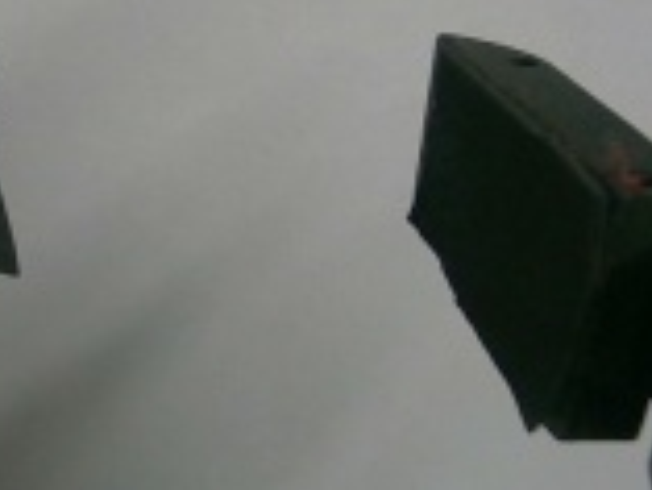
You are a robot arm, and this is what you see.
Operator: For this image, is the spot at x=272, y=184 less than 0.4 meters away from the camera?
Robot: yes
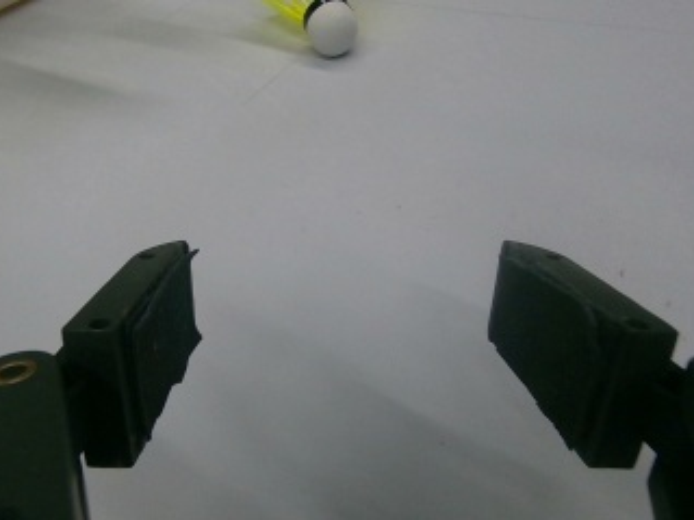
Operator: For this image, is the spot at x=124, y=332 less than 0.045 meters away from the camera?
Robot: no
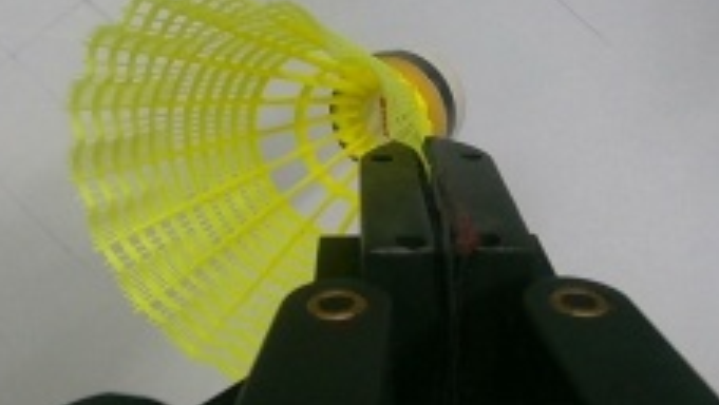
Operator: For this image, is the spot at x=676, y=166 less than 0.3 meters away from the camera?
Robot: yes
